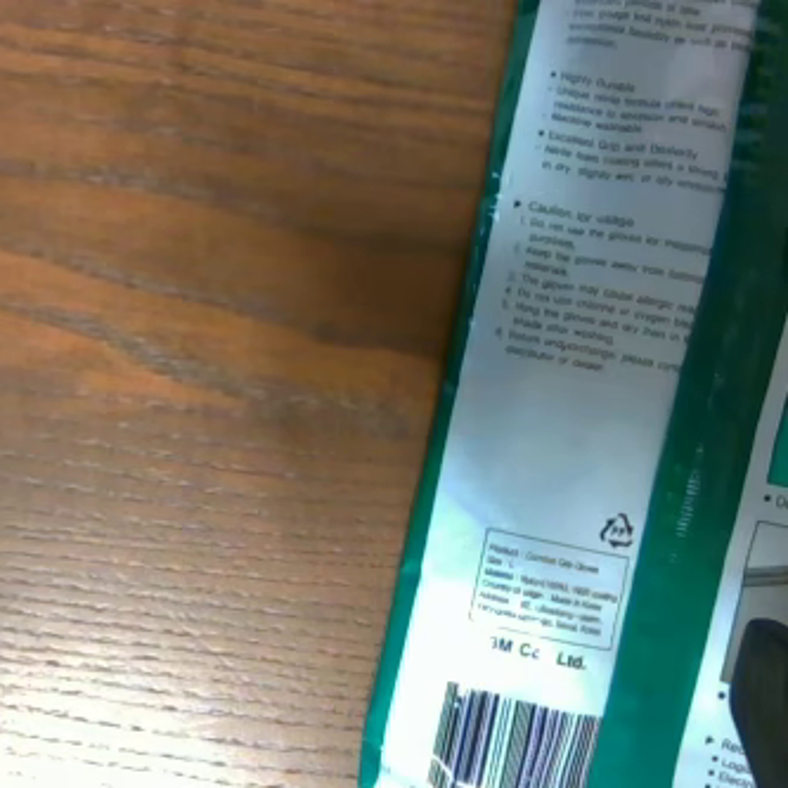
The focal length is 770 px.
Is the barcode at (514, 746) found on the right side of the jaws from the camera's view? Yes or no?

yes

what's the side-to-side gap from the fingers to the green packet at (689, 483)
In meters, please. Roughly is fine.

right 0.08 m

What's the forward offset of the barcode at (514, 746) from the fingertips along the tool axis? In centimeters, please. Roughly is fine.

about 6 cm

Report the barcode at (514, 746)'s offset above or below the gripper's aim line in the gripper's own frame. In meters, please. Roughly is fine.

down 0.07 m

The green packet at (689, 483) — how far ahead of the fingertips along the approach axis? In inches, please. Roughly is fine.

about 3 in

